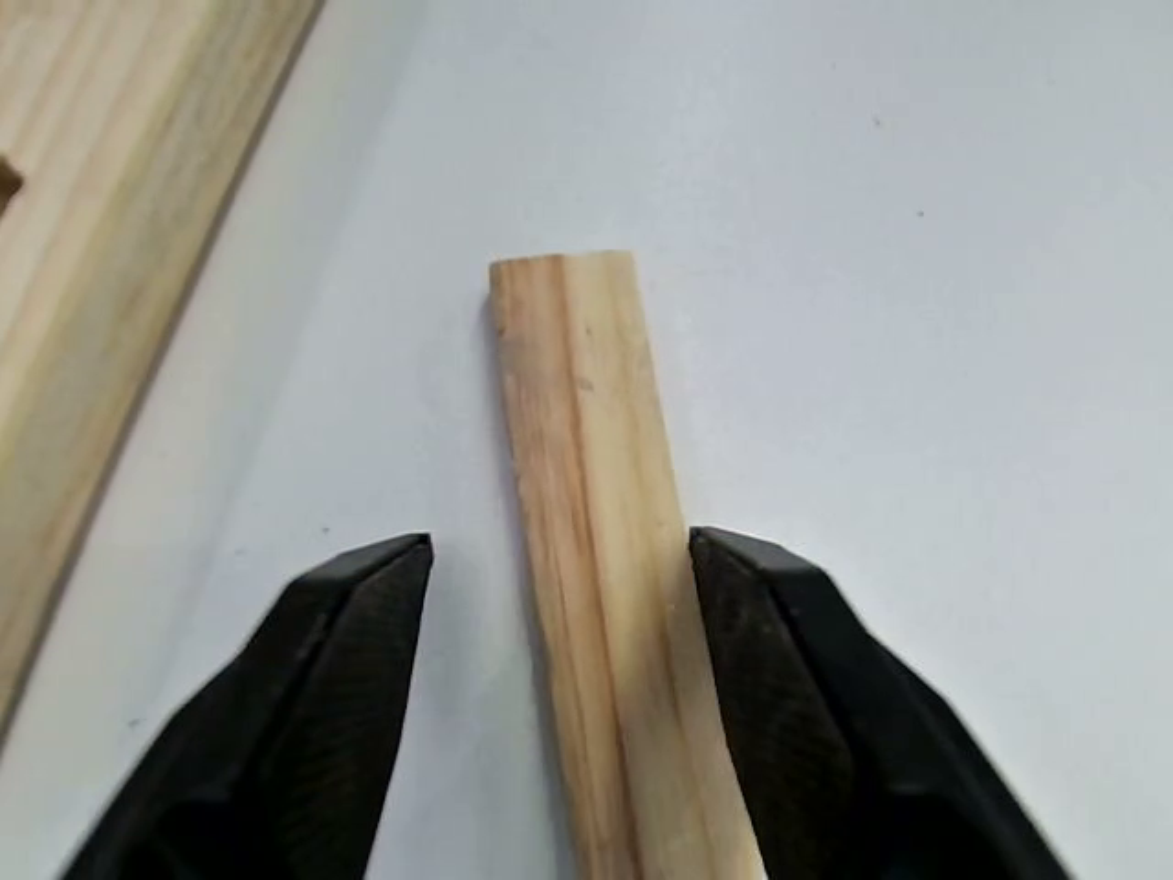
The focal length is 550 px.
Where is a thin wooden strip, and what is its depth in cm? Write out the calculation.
Location: (657, 811)
Endpoints: (536, 590), (688, 557)
Size in the image = √((688 - 536)² + (590 - 557)²) = 156 px
Real size ≈ 2.7 cm
Distance = focal length · real size / size in the image = 550 · 2.7 / 156 = 9.5 cm
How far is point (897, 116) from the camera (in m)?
0.13
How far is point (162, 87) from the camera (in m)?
0.10
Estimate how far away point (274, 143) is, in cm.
12.2
